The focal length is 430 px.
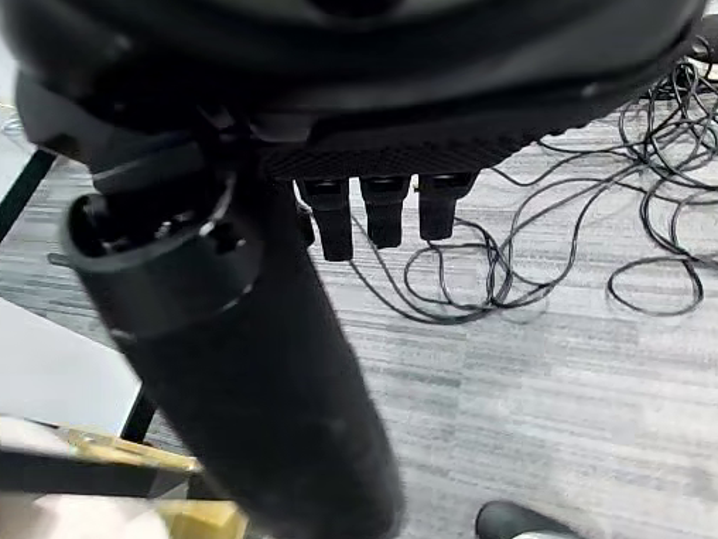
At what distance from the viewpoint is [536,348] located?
0.602 metres

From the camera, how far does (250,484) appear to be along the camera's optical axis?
2.92 inches

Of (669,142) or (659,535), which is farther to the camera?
(669,142)

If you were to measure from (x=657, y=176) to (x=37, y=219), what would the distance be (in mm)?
1277

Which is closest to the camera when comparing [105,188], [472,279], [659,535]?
[105,188]

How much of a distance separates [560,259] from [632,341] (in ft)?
0.473

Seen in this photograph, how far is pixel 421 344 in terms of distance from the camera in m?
0.644

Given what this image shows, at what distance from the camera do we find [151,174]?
0.059 m

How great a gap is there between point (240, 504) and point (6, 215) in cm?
123.6

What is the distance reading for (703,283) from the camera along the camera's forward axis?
58.6 centimetres

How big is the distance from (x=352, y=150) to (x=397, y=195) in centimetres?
6.5

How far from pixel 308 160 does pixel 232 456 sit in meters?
0.050

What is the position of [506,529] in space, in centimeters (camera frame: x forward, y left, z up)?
(50.3, -17.0, -30.1)

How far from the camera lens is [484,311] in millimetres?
644

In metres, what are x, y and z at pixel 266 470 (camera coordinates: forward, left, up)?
(0.073, 0.016, -0.035)

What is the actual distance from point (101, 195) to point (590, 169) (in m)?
0.776

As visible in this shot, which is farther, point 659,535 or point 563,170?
point 563,170

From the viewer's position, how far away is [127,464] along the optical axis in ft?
1.019

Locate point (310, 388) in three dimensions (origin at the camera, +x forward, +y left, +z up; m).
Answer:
(0.071, 0.008, -0.020)

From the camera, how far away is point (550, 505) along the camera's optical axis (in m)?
0.517

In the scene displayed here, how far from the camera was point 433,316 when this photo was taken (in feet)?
2.171

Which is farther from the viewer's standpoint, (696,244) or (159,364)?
(696,244)

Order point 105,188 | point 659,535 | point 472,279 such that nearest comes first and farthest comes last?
point 105,188
point 659,535
point 472,279
